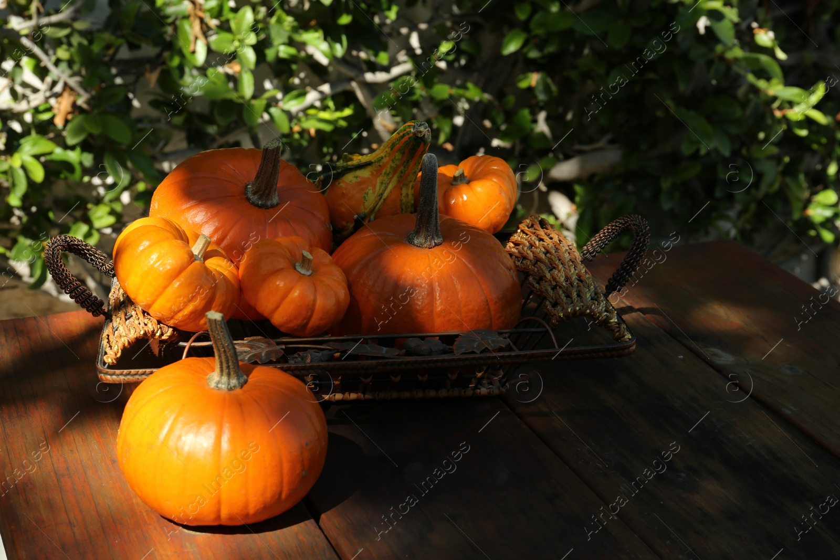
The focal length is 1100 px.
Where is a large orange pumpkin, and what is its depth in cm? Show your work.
Pixel: (221, 439)
Edges: (117, 439), (325, 437)
Size in the image = sqrt((325 - 117)^2 + (439 - 437)^2) = 208 px
Physical size: about 16.9 cm
Distance = focal length * physical size / size in the image = 1100 * 16.9 / 208 = 89.4 cm
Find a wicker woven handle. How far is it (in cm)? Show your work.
Pixel: (69, 278)
Edges: (56, 236), (103, 314)
Size in the image = sqrt((103 - 56)^2 + (314 - 236)^2) = 91 px
Physical size: about 8.5 cm
Distance = focal length * physical size / size in the image = 1100 * 8.5 / 91 = 102.7 cm
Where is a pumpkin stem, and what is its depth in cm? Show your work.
Pixel: (428, 207)
Edges: (425, 247), (431, 154)
Size in the image = sqrt((431 - 425)^2 + (247 - 154)^2) = 93 px
Physical size: about 9.2 cm
Distance = focal length * physical size / size in the image = 1100 * 9.2 / 93 = 108.8 cm
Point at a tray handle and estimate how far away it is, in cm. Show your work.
Pixel: (631, 254)
Edges: (604, 295), (634, 214)
Size in the image = sqrt((634 - 604)^2 + (295 - 214)^2) = 86 px
Physical size: about 8.8 cm
Distance = focal length * physical size / size in the image = 1100 * 8.8 / 86 = 112.6 cm
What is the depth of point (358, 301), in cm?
106.9
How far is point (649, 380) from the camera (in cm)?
112.0
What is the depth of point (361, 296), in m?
1.066
